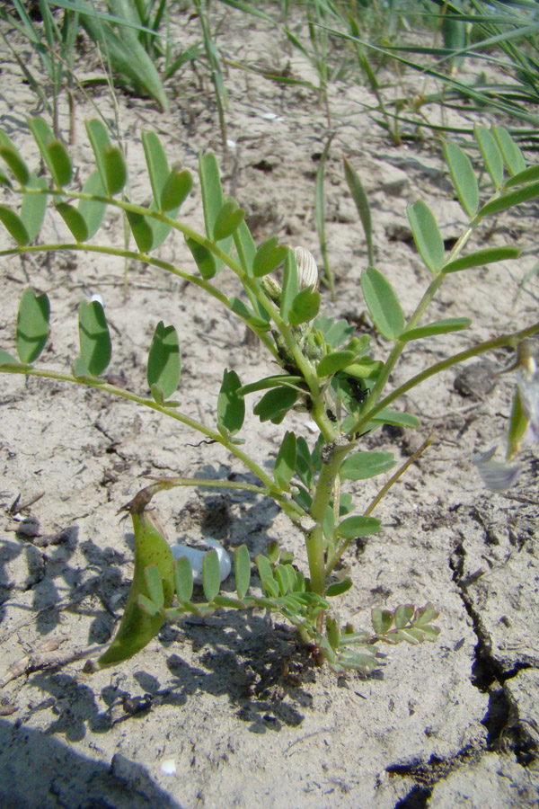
<question>Looking at this photo, is the white pebble located at column 199, row 558 farther from the camera than the green seed pod located at column 134, row 614? Yes or no?</question>
<answer>Yes</answer>
<question>What's the distance to the main stem located at column 319, row 517 from the camera position, in cm?</question>
<answer>Approx. 17.1 centimetres</answer>
<question>The main stem located at column 319, row 517 is how far from the point at column 13, row 384, in cm?</question>
<answer>Approx. 9.8 centimetres</answer>
<question>Report the depth value at the green grass blade located at column 360, row 207. (Unit: cm)</question>
<answer>Approx. 24.8 centimetres</answer>
<question>From the white pebble located at column 199, row 558, how far is the green grass blade located at column 360, row 207, in cm?</question>
<answer>Approx. 11.2 centimetres</answer>
